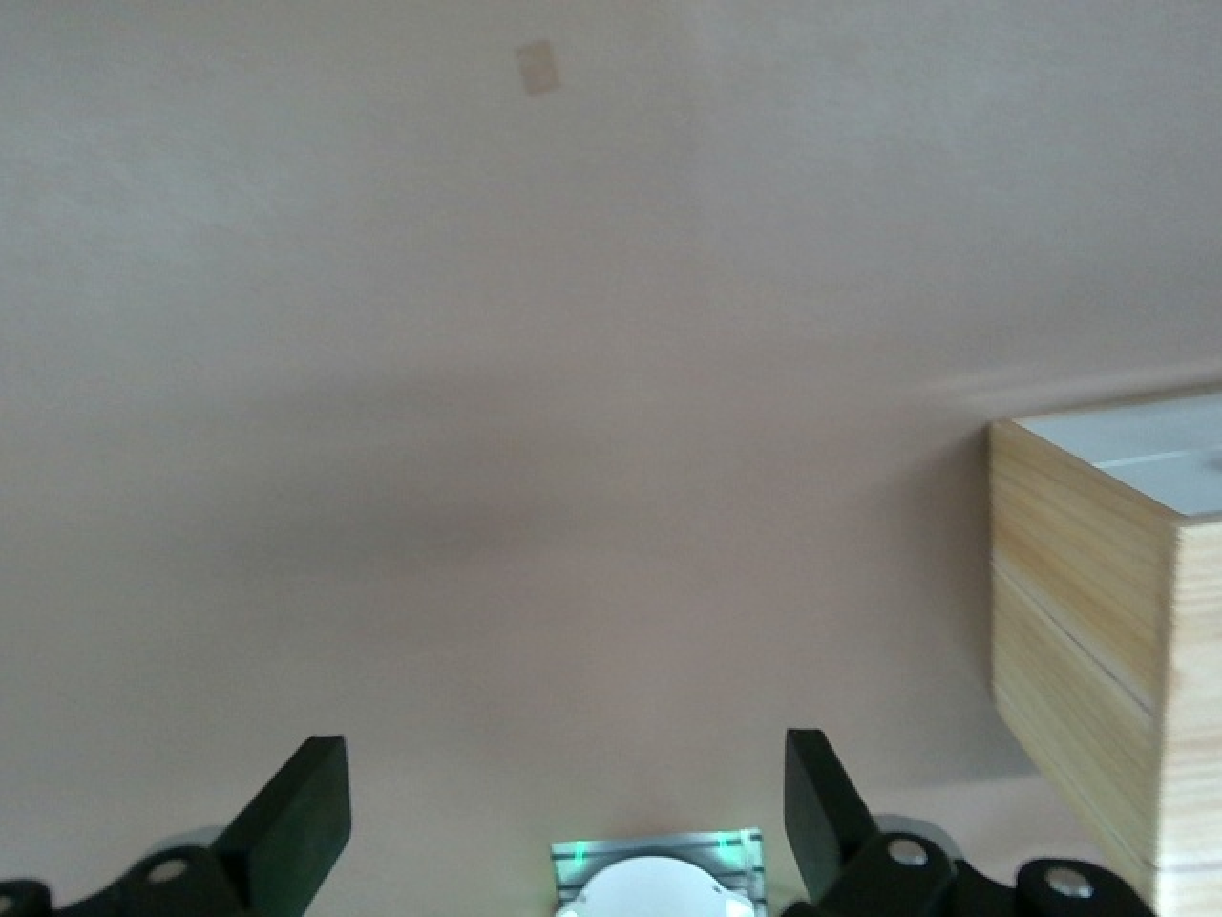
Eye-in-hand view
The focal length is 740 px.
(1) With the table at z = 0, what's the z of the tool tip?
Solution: 400 mm
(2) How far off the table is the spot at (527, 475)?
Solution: 0 mm
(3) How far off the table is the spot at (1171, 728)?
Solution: 208 mm
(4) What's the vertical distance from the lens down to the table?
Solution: 534 mm
